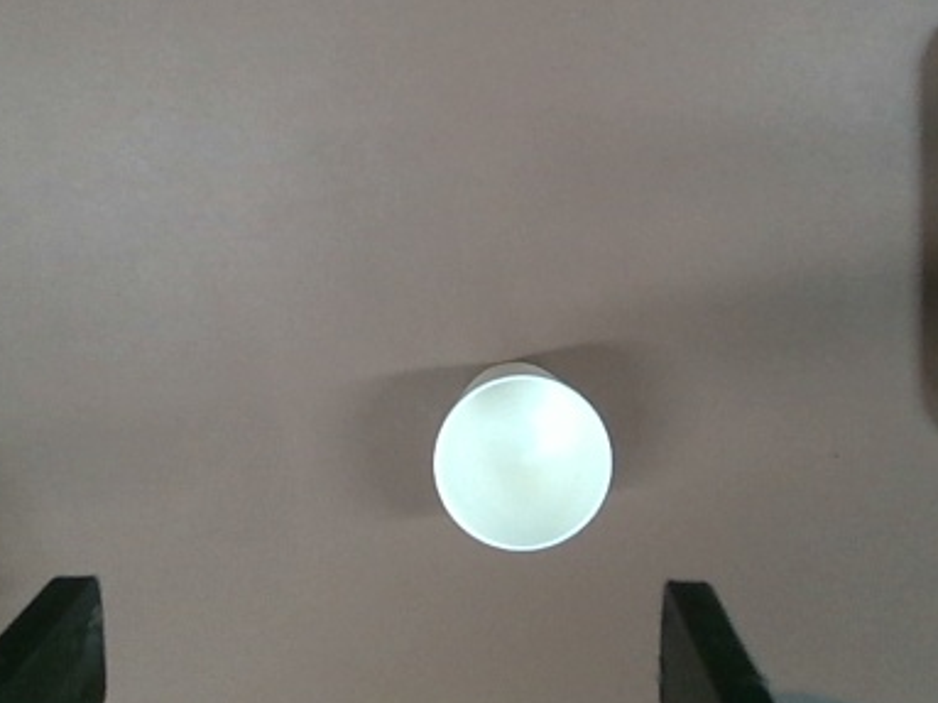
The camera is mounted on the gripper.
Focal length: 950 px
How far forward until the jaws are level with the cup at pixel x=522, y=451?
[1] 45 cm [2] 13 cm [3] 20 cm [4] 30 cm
4
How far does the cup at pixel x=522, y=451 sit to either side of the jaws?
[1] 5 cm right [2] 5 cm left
1
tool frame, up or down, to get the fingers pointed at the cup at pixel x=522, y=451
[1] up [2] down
2
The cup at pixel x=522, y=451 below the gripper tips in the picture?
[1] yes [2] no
2
